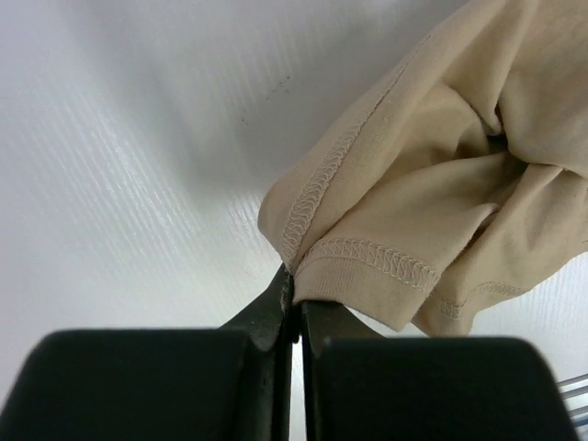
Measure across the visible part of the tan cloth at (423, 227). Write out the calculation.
True span ≈ 12.5 cm
Edges: (423, 41), (423, 330)
Span in pixels = 330 - 41 = 289 px
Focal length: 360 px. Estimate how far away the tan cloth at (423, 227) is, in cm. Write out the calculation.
Distance = focal length * true span / span in pixels = 360 * 12.5 / 289 = 15.6 cm
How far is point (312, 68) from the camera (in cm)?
15.2
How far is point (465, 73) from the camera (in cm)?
15.2
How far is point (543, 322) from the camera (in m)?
0.249
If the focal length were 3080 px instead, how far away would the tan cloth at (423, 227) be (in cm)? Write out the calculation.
Distance = focal length * true span / span in pixels = 3080 * 12.5 / 289 = 133.2 cm
